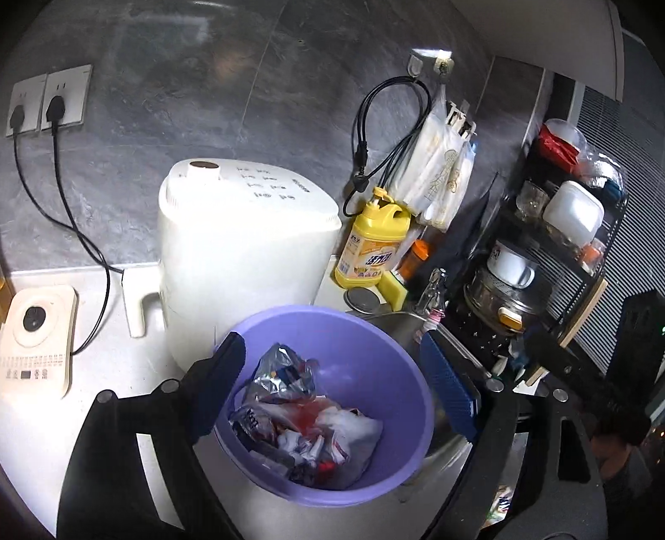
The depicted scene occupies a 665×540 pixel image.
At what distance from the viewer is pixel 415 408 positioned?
21.1cm

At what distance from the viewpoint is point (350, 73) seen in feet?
1.17

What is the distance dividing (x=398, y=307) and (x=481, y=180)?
41.5cm

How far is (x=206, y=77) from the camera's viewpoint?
0.836 feet

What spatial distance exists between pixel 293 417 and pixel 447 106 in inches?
25.38

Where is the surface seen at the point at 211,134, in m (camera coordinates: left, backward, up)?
(0.183, -0.319, 0.205)

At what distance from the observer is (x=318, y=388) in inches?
11.64

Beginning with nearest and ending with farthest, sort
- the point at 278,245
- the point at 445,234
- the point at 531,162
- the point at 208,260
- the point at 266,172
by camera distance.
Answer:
1. the point at 208,260
2. the point at 278,245
3. the point at 266,172
4. the point at 531,162
5. the point at 445,234

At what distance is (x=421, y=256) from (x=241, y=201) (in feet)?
1.86

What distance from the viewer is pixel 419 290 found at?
2.162 ft

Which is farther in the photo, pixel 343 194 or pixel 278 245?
pixel 343 194

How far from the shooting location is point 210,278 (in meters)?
0.21

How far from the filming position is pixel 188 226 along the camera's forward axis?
18.2cm

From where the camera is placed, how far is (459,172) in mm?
541

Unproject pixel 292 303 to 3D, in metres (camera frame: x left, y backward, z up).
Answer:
(0.044, -0.278, -0.037)

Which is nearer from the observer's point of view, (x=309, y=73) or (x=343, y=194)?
(x=309, y=73)

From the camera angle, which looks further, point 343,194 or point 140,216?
point 343,194

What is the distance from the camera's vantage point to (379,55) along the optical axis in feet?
1.15

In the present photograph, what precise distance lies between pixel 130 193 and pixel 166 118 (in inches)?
5.07

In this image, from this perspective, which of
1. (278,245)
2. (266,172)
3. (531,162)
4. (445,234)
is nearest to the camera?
(278,245)

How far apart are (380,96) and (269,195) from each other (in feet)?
1.15

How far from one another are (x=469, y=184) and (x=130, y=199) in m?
0.78

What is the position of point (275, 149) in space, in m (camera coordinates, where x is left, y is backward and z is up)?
(0.095, -0.391, 0.203)
